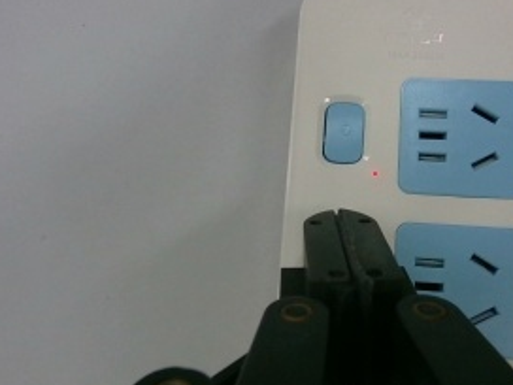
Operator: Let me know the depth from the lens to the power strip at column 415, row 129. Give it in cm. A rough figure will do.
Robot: 12 centimetres.
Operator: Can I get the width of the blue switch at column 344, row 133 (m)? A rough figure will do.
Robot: 0.01 metres.
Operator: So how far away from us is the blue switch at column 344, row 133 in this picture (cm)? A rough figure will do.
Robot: 12 centimetres.
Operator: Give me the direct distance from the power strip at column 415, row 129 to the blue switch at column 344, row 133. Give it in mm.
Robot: 21 millimetres.
